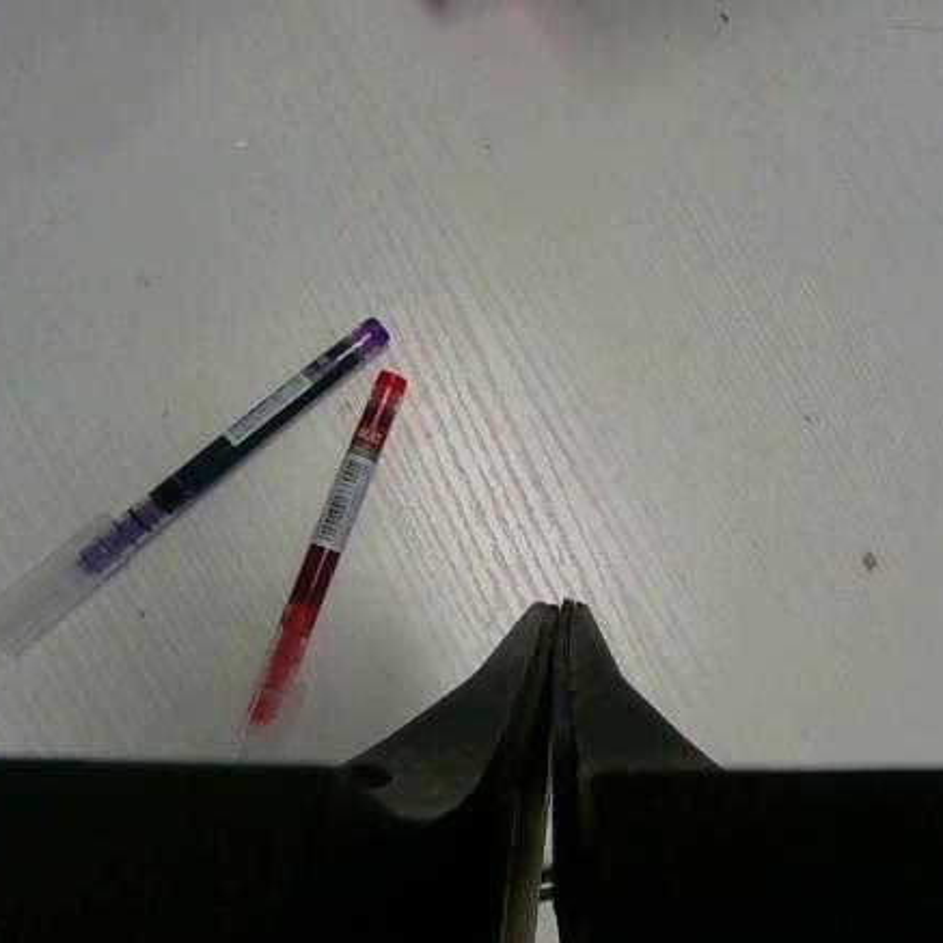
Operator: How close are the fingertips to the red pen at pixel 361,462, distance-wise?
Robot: 13.3 centimeters
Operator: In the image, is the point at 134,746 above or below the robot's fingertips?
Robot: below
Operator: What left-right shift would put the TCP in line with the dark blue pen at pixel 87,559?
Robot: left 14.1 centimeters
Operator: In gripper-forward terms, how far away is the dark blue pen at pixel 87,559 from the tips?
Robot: 6.4 centimeters
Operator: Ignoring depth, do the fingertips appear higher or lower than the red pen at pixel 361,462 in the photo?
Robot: lower
